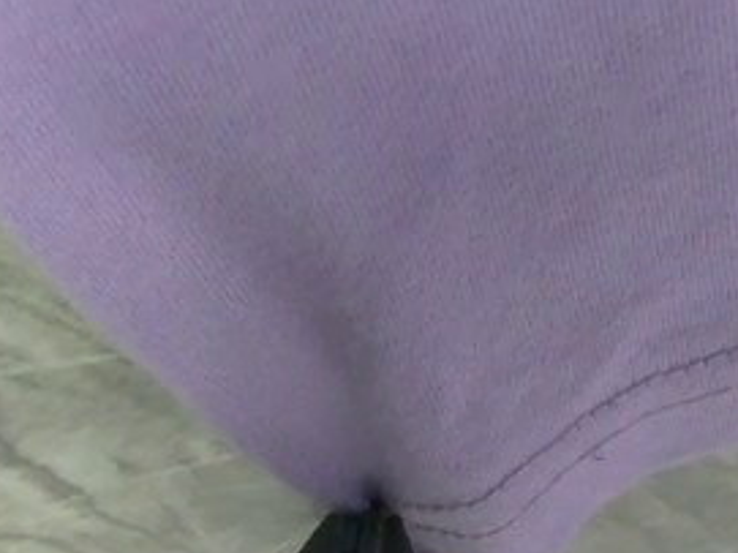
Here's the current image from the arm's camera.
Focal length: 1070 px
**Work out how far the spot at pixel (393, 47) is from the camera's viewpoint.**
Approximately 9.5cm.

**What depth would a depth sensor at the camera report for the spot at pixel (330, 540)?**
13.0cm.

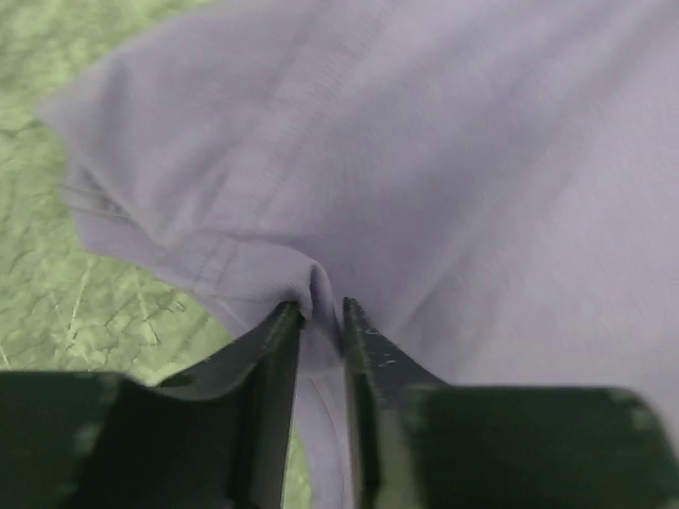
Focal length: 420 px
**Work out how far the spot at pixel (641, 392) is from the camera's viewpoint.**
Approximately 18.6cm.

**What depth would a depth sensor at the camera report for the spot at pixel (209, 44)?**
14.7cm.

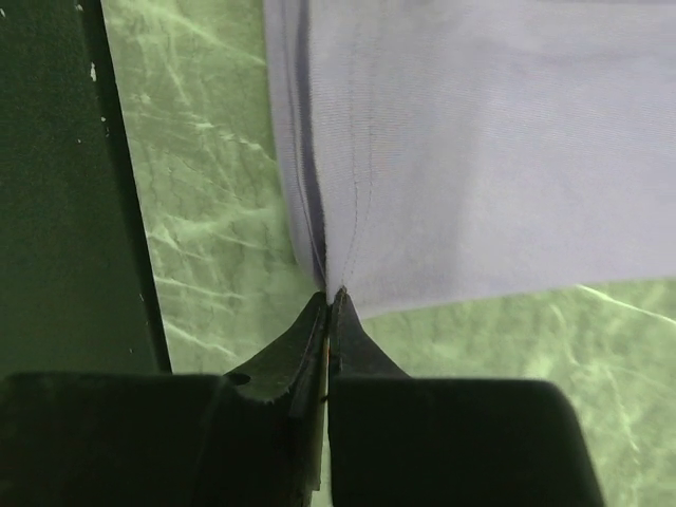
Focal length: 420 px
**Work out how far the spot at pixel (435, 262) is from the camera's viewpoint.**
Approximately 16.6cm.

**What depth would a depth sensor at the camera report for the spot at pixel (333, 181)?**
14.5cm.

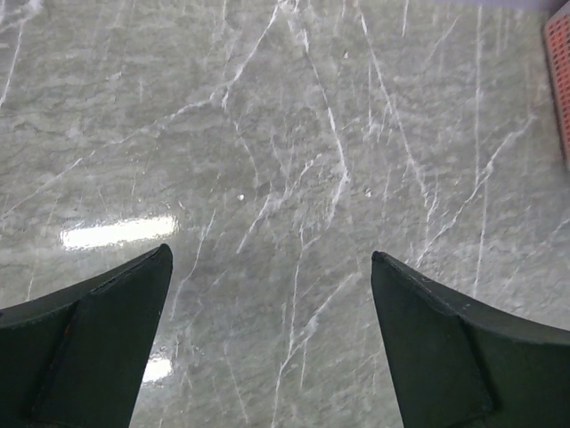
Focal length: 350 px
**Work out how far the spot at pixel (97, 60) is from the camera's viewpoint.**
Approximately 38.1cm.

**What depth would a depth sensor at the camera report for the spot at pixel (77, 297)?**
8.9cm.

